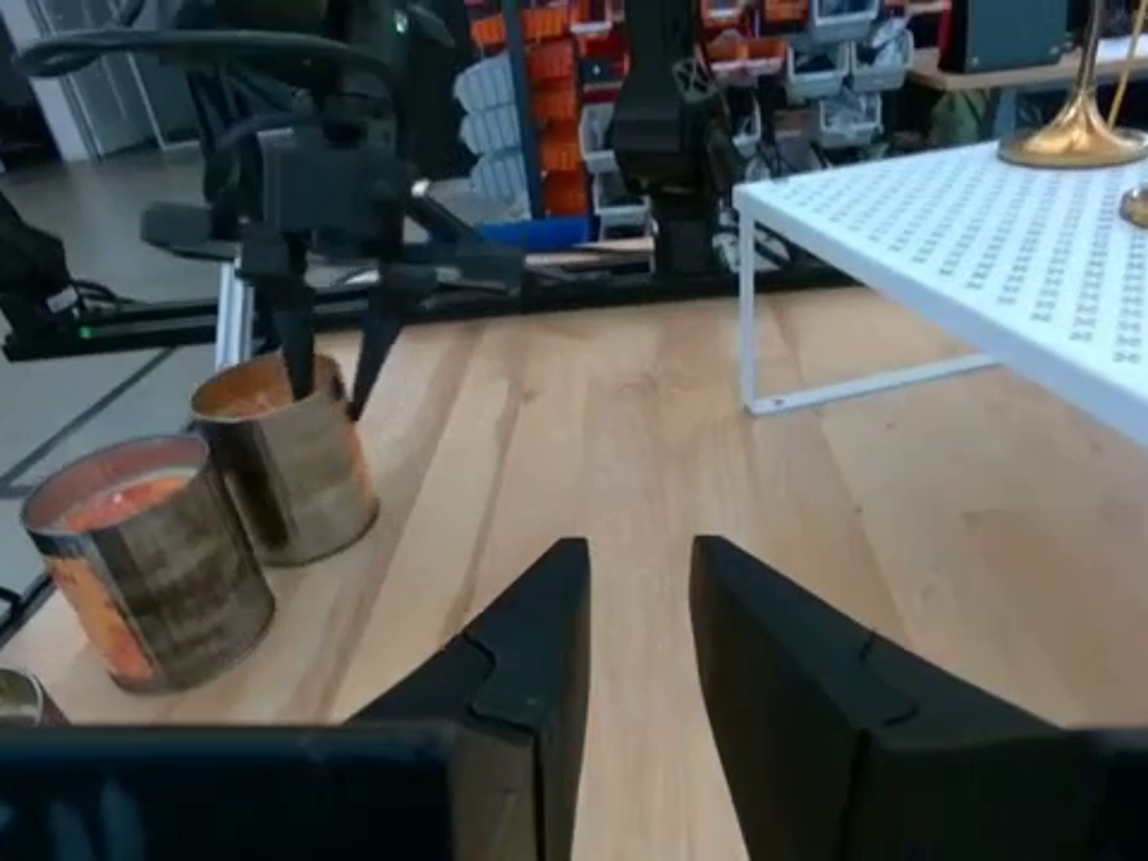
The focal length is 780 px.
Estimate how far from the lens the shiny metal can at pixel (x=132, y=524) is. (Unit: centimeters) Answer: 29.8 cm
